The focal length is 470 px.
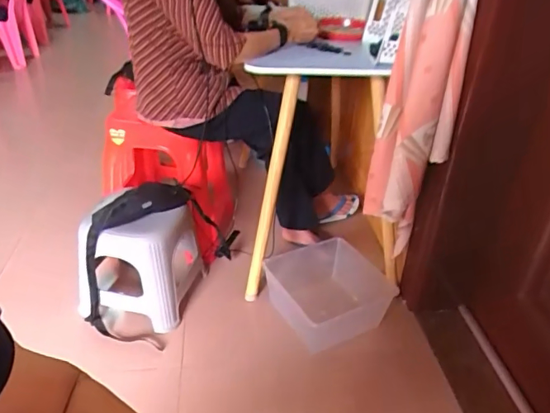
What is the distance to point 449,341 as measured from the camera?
4.753ft

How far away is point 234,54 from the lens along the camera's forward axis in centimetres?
130.5

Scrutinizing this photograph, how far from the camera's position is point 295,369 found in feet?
4.333

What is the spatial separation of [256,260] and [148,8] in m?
0.787

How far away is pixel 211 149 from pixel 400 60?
50.38 inches

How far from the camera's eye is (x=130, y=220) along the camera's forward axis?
1346 mm

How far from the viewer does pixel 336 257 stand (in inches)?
62.27

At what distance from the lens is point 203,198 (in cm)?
154.6

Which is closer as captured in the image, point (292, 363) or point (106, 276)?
point (292, 363)

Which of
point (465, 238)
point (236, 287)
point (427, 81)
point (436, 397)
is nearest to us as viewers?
point (427, 81)

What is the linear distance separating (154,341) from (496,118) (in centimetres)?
109.3

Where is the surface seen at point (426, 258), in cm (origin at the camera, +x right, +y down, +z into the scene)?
(45.6, 15.8, 142.9)

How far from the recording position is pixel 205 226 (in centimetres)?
150.7

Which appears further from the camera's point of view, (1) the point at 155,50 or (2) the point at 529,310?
(1) the point at 155,50

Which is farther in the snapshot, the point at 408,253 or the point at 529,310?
the point at 408,253

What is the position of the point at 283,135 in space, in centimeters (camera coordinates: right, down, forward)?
(2.5, -20.3, 136.7)

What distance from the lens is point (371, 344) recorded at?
1.341 meters

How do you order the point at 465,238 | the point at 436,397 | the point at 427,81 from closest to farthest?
the point at 427,81 < the point at 436,397 < the point at 465,238

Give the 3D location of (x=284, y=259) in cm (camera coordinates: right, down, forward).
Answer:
(3.3, 18.3, 162.8)

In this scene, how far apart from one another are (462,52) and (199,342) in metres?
1.036

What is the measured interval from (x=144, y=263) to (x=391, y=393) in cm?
74.5

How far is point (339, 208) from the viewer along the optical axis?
6.125ft

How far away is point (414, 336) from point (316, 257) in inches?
15.96
